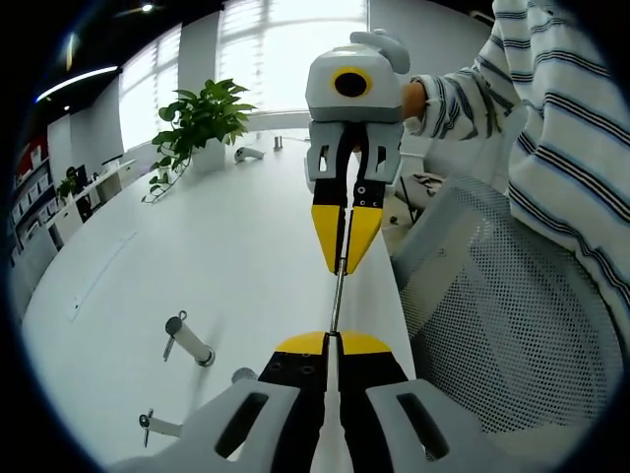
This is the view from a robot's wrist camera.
3D distance between pixel (292, 212) and pixel (306, 69) (m) = 2.188
pixel (268, 354) depth value (m) = 0.182
farther from viewpoint pixel (306, 69) vs pixel (315, 363) = pixel (306, 69)
depth at pixel (497, 282) (m) = 0.164
